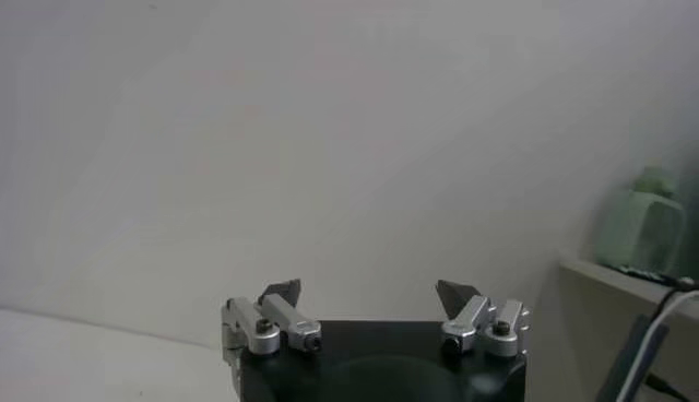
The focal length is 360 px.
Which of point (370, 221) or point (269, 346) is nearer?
point (269, 346)

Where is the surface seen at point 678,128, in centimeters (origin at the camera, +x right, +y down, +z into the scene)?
(52.9, -12.1, 57.7)

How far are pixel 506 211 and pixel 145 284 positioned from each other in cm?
56.1

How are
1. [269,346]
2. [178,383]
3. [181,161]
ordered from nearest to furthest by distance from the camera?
[269,346]
[178,383]
[181,161]

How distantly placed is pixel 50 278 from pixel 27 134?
20.3 centimetres

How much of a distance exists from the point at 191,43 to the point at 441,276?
0.510m

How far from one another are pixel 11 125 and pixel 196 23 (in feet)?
0.944

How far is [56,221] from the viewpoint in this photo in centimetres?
50.4

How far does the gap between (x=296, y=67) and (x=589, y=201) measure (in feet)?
1.667

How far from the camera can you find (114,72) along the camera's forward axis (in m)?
0.497

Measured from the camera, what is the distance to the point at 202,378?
0.478 metres

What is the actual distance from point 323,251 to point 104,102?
37.8 cm

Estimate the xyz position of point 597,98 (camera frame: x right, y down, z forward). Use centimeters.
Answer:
(38.5, -16.3, 55.8)

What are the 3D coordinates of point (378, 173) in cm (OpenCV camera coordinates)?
(3.7, -4.4, 54.0)

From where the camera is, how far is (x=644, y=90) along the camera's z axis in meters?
0.563

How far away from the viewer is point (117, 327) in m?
0.524

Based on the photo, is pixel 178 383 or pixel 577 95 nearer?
pixel 178 383

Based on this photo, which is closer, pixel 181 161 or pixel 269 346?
pixel 269 346

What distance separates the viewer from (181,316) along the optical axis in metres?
0.534

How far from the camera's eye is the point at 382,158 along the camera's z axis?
0.538 m

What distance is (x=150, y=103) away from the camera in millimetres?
507

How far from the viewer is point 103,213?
51.1 cm

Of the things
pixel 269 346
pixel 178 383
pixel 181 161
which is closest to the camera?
pixel 269 346
